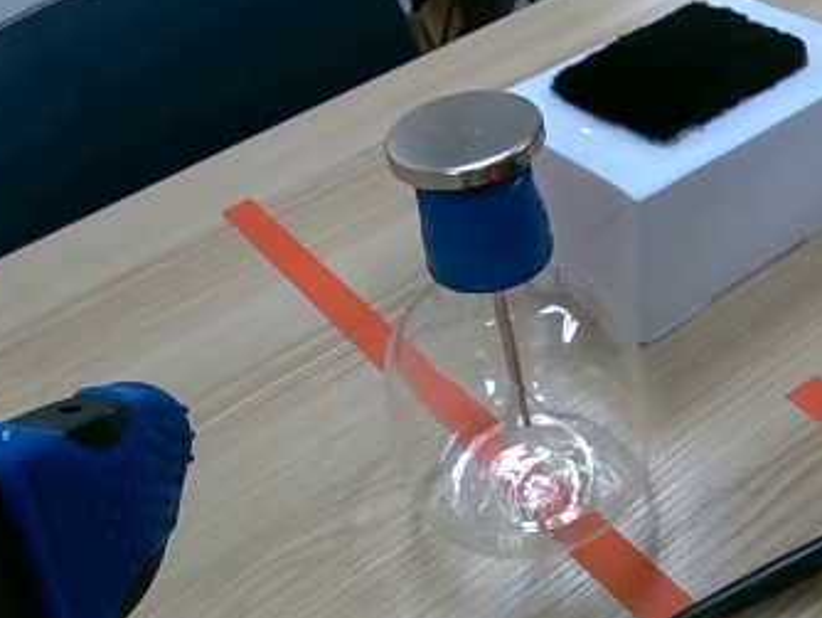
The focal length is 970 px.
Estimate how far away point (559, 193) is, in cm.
41.8
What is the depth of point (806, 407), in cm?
39.4
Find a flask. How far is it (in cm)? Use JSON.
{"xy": [515, 395], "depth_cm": 31.8}
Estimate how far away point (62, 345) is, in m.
0.494
